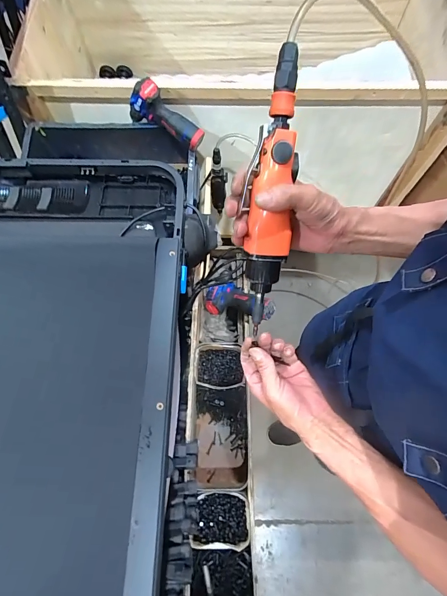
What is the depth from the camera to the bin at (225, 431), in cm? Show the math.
Edge pixels: (222, 389), (221, 489)
Real size parallel to the image plane ≈ 23.4 cm
Size in pixels = √((222 − 221)² + (489 − 389)²) = 100 px
Focal length ≈ 320 px
Distance = focal length × real size / size in pixels = 320 × 23.4 / 100 = 74.9 cm
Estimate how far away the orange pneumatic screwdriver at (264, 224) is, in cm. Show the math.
Edge pixels: (284, 42), (255, 335)
Real size parallel to the image plane ≈ 33.3 cm
Size in pixels = √((284 − 255)² + (335 − 42)²) = 294 px
Distance = focal length × real size / size in pixels = 320 × 33.3 / 294 = 36.2 cm
